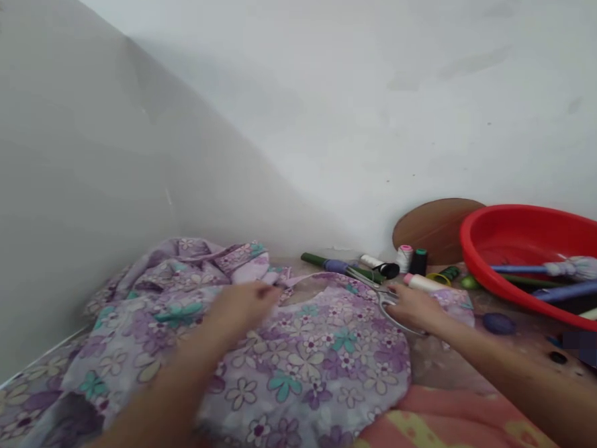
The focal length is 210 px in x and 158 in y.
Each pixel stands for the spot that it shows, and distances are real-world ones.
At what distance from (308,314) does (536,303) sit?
41.2 centimetres

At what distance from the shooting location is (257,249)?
23.72 inches

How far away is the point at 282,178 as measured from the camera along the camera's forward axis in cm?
64.8

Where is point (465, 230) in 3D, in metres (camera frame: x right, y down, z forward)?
(0.373, 0.020, 0.427)

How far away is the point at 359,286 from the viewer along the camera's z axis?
0.509m

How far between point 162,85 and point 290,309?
0.812 metres

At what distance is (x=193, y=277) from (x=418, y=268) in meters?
0.537

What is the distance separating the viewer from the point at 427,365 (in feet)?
1.043

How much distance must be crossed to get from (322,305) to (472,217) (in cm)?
43.4

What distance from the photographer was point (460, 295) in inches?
15.16

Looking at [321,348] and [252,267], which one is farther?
[252,267]

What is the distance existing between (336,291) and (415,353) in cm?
22.2

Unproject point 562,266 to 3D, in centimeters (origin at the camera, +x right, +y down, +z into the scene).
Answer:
(60.4, 13.2, 40.8)

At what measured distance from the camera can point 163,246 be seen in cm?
57.3

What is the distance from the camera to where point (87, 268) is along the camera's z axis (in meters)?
0.867

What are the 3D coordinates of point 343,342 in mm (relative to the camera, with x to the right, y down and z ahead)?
(77, 270, 353)

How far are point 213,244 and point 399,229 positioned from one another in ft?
1.773

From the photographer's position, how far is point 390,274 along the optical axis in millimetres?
576

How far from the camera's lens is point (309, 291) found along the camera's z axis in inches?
21.23
